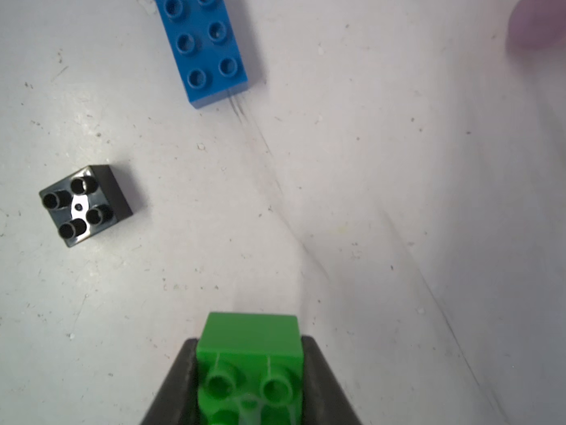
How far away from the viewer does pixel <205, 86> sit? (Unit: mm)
129 millimetres from the camera.
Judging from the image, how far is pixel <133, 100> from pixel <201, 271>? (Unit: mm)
My estimate is 102 millimetres.
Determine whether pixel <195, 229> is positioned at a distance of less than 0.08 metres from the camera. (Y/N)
N
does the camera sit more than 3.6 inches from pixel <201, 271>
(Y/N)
Y
